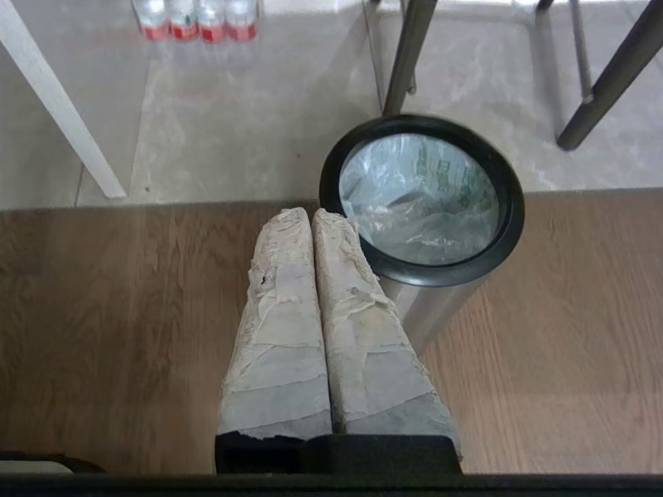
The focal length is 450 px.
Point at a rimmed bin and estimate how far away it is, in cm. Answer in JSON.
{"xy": [418, 180], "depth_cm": 55.5}
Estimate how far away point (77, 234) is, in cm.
82.0
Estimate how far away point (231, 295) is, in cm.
75.8
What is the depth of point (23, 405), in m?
0.693
